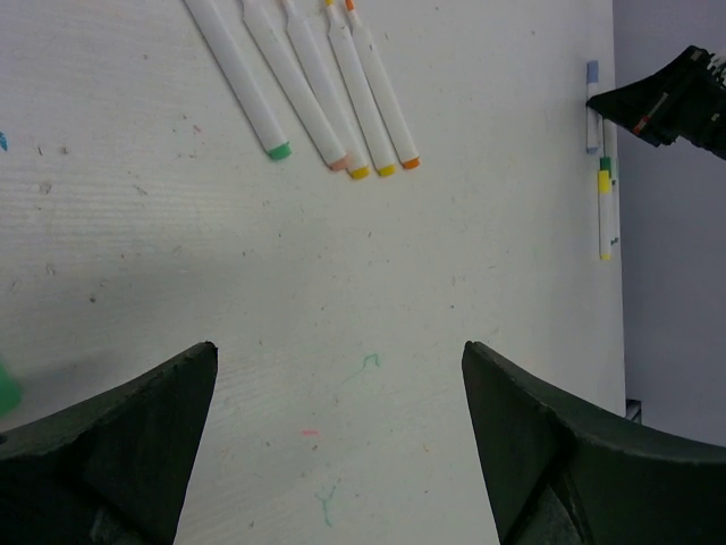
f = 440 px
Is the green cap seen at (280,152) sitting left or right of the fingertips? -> left
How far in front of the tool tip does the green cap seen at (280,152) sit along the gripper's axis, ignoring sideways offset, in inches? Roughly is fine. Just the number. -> 5
